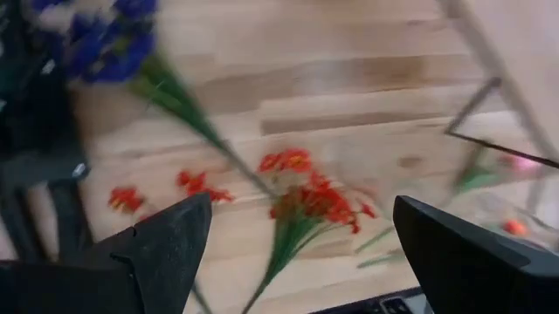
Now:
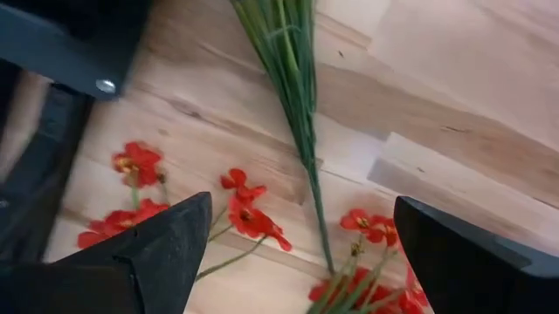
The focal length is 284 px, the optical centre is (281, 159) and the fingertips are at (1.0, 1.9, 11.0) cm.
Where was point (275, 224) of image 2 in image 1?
[221, 189]
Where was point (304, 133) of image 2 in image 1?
[209, 130]
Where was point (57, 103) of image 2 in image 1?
[58, 194]
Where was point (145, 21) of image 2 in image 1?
[73, 119]
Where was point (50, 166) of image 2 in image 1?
[76, 231]
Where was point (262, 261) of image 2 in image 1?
[231, 213]
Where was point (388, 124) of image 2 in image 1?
[255, 97]
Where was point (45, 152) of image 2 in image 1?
[69, 224]
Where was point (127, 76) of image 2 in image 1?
[86, 156]
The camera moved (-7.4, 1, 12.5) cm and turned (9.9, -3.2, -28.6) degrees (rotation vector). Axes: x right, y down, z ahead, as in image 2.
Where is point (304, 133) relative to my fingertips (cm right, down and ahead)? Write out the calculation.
In image 1: (209, 130)
Lens distortion: small
Corrected for the turn = (209, 130) rotated by (-9.9, 3.2, 28.6) degrees = (236, 151)
Shift in x = 236 − 304 = -68 px
Pixels from centre = 236 − 281 = -45 px
Depth = (focal length × move right − pixels from centre × move ahead) ÷ shift = (284 × (-7.4) − (-45) × 12.5) ÷ (-68) = (-2101.6 − (-562.5)) ÷ (-68) = -1539.1 ÷ (-68) = 22.6 cm
Right of the camera = (x − centre x) × depth ÷ focal length = (304 − 281) × 22.6 ÷ 284 = 1.8 cm
Down from the camera = (y − centre y) × depth ÷ focal length = (133 − 159) × 22.6 ÷ 284 = -2.1 cm
Offset = (right, down, depth) − fingertips = (1.8, -2.1, 22.6) − (1.0, 1.9, 11.0) = (0.8, -4.0, 11.6) cm
Between the fingers? no
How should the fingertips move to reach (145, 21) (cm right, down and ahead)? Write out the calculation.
In image 1: (73, 119)
Lens distortion: small
Corrected for the turn = (73, 119) rotated by (-9.9, 3.2, 28.6) degrees = (132, 83)
Shift in y = 83 − 21 = 62 px
Pixels from centre = 83 − 159 = -76 px
Depth = (focal length × move down − pixels from centre × move ahead) ÷ shift = (284 × 1 − (-76) × 12.5) ÷ 62 = (284 − (-950)) ÷ 62 = 1234 ÷ 62 = 19.9 cm
Right of the camera ≈ -9.6 cm
Down from the camera ≈ -9.8 cm
Offset = (right, down, depth) − fingertips = (-9.6, -9.8, 19.9) − (1.0, 1.9, 11.0) = (-10.6, -11.7, 8.9) cm
Between the fingers? no
